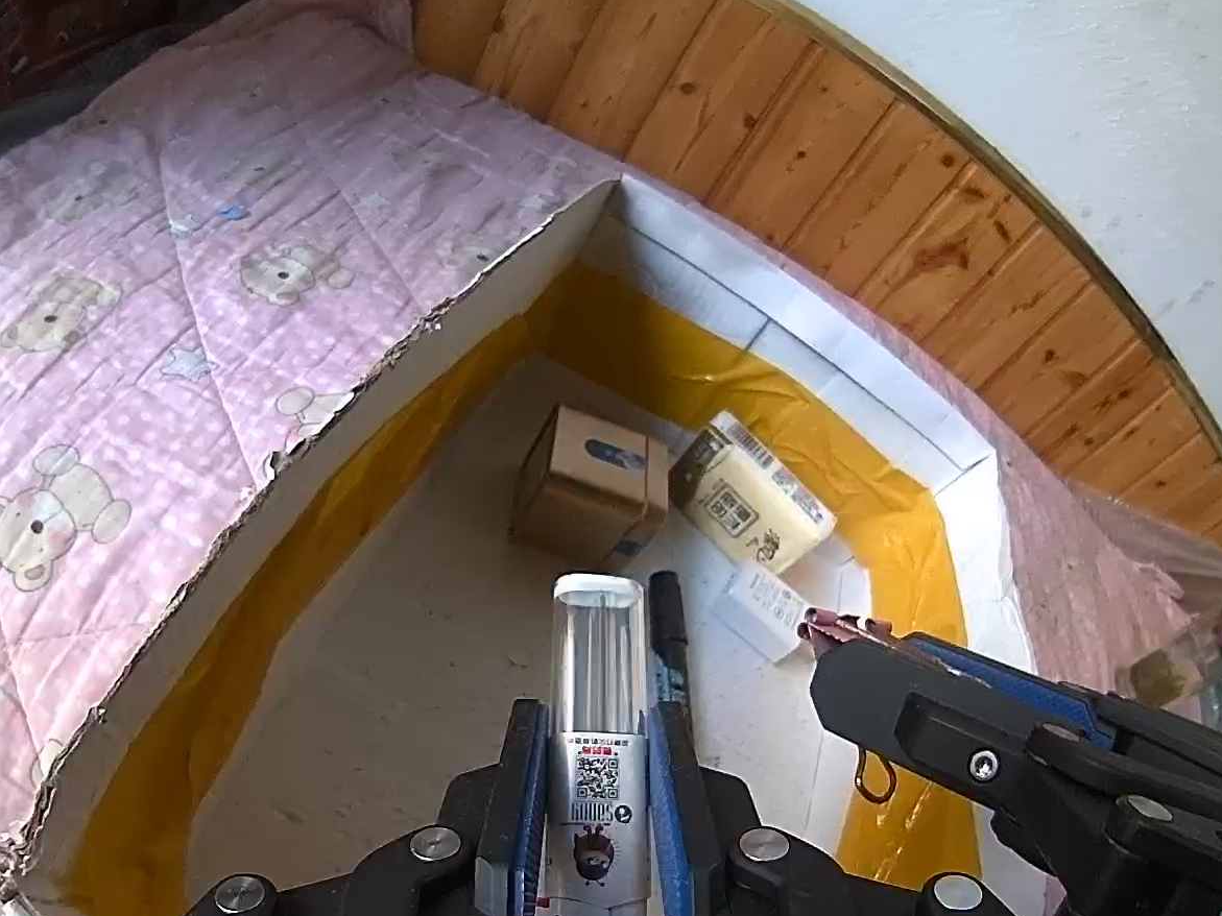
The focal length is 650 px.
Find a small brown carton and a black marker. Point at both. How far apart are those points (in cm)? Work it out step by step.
Small brown carton: at (591, 489), depth ~ 24.1 cm
Black marker: at (671, 630), depth ~ 26.4 cm
Difference in the image plane ~ 6.5 cm
Depth difference = 26.4 - 24.1 = 2.3 cm
Distance = sqrt(difference in the image plane**2 + depth difference**2) = sqrt(6.5**2 + 2.3**2) = 6.9 cm
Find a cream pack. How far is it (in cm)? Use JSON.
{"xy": [752, 495], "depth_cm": 28.4}
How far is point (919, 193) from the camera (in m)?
0.483
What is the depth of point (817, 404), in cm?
28.6
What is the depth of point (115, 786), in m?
0.092
